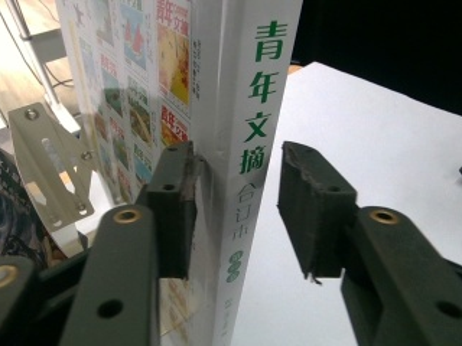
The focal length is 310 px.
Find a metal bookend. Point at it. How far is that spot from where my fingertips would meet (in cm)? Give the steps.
Where the fingertips would meet: pixel (245, 178), depth ~ 11.2 cm
Metal bookend: pixel (55, 165), depth ~ 26.7 cm
Ahead = object depth - fingertip depth = 26.7 - 11.2 = 15.5 cm
Right of the fingertips ~ -14.8 cm
Down from the fingertips ~ -0.9 cm
Distance = sqrt(ahead**2 + right**2 + down**2) = sqrt(15.5**2 + (-14.8)**2 + (-0.9)**2) = 21.4 cm
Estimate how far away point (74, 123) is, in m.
1.583
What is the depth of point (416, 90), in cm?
115.9
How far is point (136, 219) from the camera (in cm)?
7.4
